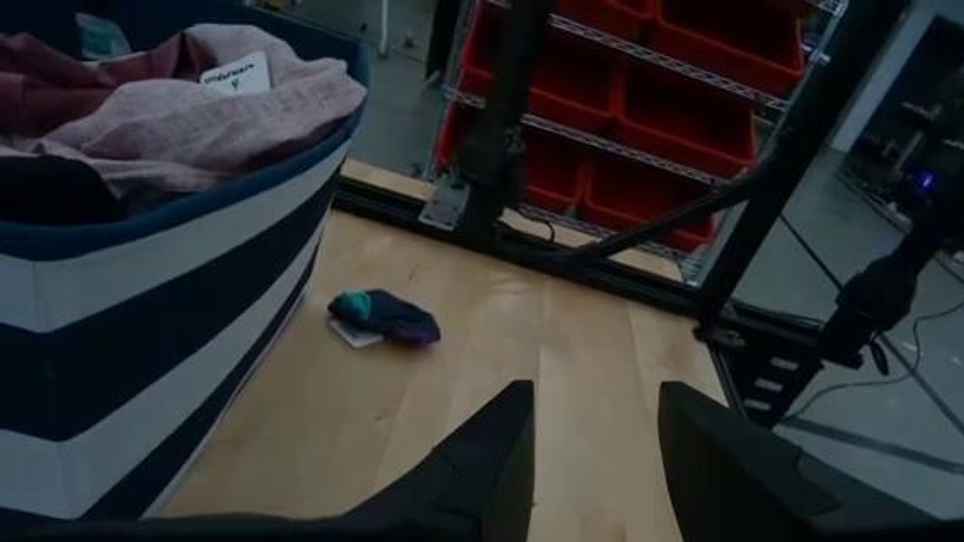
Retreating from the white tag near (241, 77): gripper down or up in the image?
down

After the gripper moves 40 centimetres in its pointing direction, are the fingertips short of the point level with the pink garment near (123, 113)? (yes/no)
No.

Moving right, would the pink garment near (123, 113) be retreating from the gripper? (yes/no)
No.

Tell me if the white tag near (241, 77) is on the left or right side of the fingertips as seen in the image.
left

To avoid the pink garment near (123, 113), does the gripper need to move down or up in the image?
down

